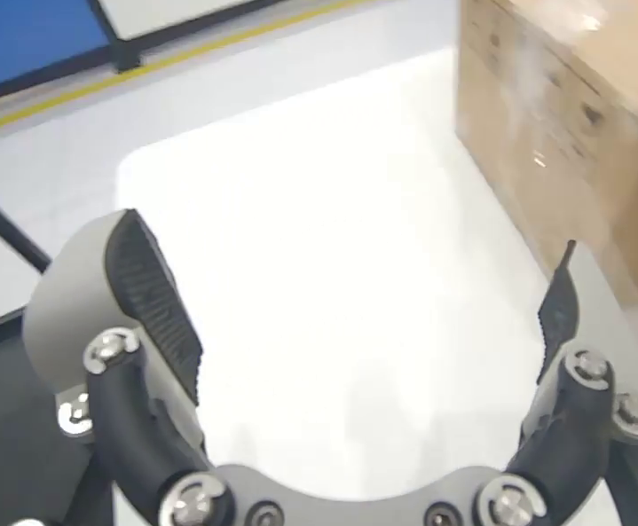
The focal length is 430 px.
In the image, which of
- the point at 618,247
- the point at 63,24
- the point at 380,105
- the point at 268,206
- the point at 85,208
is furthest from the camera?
the point at 63,24

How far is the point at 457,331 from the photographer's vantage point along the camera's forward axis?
291mm

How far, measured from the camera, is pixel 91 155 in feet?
5.43

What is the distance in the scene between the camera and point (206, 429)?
28.7 centimetres

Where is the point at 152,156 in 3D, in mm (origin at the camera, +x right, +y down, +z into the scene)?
(-192, -123, 490)

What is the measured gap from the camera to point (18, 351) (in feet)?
2.08

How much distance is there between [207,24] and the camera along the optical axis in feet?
6.95

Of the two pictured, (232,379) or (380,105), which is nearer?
(232,379)

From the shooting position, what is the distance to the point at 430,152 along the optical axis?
0.41 meters

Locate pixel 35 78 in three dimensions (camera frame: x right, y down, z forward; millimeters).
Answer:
(-1366, -881, 2011)

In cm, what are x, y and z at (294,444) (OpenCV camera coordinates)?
(-1.5, 11.1, 27.0)

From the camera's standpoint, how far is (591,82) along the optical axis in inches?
7.47

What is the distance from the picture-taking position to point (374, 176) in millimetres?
401

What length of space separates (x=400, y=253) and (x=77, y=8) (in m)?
2.23

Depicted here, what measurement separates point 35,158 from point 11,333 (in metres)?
1.38

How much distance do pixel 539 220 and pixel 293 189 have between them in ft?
0.73

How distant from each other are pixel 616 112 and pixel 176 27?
2.37 meters

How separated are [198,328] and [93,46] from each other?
7.278ft

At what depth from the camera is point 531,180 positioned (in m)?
0.28

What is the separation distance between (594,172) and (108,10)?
2335 mm

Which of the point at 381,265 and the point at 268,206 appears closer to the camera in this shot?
the point at 381,265

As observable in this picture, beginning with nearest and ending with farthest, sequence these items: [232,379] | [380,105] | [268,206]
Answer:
1. [232,379]
2. [268,206]
3. [380,105]

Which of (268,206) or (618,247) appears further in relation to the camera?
(268,206)
